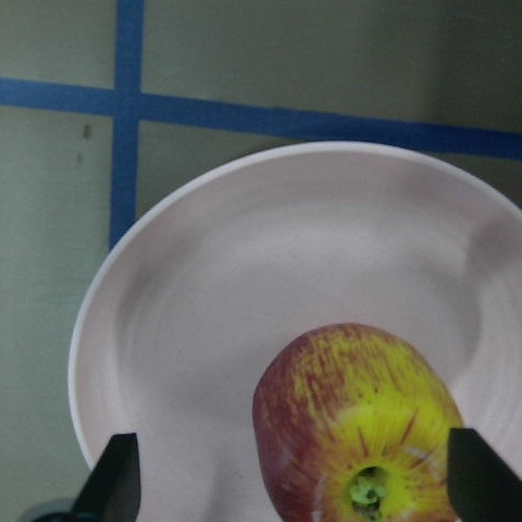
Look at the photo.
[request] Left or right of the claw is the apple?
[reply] Right.
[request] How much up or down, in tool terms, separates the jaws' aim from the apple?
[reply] 1.2 cm up.
